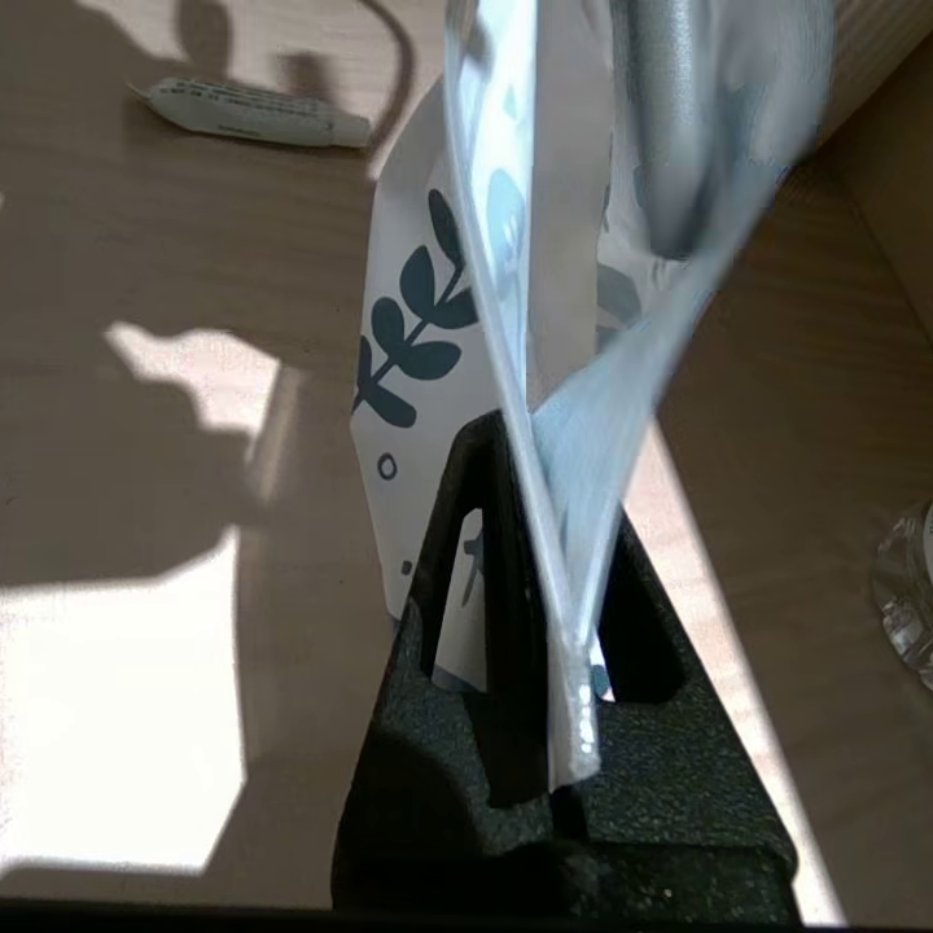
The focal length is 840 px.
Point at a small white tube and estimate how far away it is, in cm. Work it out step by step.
Position in the image: (210, 108)
Edge pixels: (141, 97), (369, 131)
Size in pixels = √((369 − 141)² + (131 − 97)²) = 231 px
Actual size ≈ 6.6 cm
Distance from the camera = focal length × actual size / size in pixels = 840 × 6.6 / 231 = 24.0 cm
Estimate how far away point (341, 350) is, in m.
0.227
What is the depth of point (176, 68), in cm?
25.3
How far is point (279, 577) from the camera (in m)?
0.192
